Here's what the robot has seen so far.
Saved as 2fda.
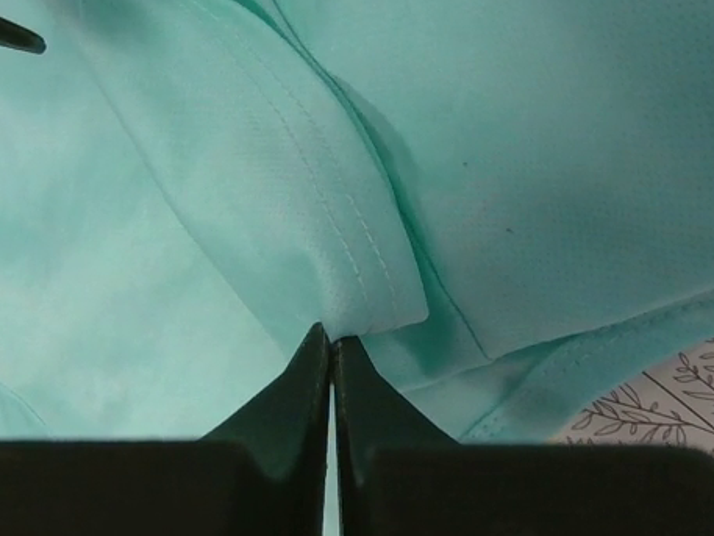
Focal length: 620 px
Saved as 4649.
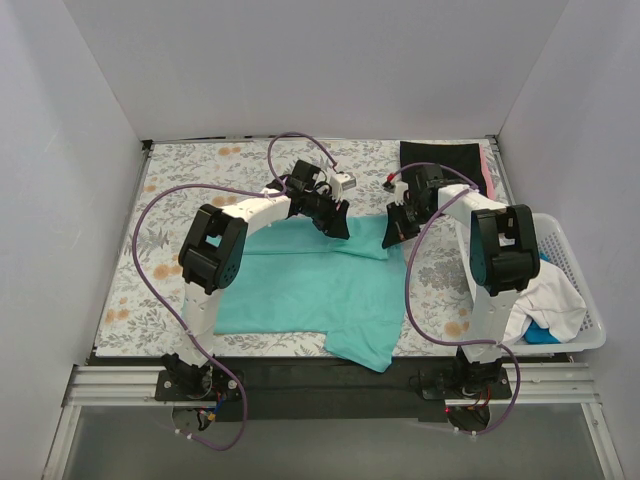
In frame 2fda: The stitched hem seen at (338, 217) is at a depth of 143 mm.
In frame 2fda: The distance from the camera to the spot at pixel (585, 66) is 119 mm.
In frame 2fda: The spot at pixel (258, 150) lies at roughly 151 mm from the camera.
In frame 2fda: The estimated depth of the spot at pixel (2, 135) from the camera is 249 mm.
